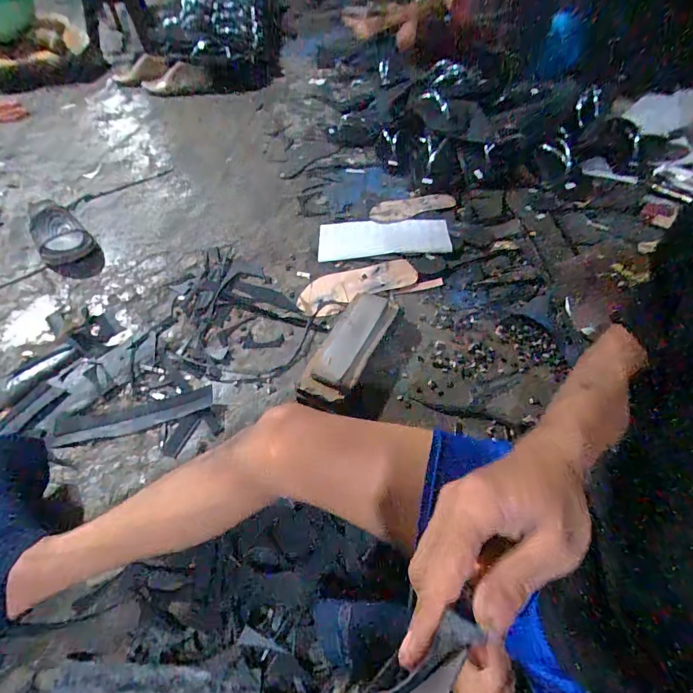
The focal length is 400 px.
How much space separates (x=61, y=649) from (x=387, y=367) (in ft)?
1.850

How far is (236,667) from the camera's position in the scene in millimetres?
442

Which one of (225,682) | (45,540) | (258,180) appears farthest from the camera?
(258,180)

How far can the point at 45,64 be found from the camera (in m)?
1.301

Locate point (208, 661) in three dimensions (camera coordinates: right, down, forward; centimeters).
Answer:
(-15.4, 35.2, 45.1)

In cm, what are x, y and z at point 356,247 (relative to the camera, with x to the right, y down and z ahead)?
(2.3, -24.1, 98.3)

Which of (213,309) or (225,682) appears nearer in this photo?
(225,682)

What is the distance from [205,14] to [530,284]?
1.412 metres

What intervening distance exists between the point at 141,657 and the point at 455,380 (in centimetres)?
57.5

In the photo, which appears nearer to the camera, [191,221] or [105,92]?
[191,221]

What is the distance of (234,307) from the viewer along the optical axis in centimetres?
81.4

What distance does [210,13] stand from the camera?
1.364 metres

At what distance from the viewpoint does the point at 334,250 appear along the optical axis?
972mm

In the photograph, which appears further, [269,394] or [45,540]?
[269,394]

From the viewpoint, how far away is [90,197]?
0.999m

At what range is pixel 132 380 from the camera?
0.711 meters

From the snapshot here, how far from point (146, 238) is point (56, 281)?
0.666 ft

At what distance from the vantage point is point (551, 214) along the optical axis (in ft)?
3.052

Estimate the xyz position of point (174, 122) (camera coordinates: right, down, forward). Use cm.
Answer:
(-49.2, -64.1, 115.6)

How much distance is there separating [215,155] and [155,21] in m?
0.739

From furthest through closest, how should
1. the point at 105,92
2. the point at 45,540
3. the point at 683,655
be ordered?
1. the point at 105,92
2. the point at 45,540
3. the point at 683,655

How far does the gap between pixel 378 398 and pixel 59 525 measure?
19.54 inches

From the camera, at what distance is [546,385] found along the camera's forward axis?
26.95 inches
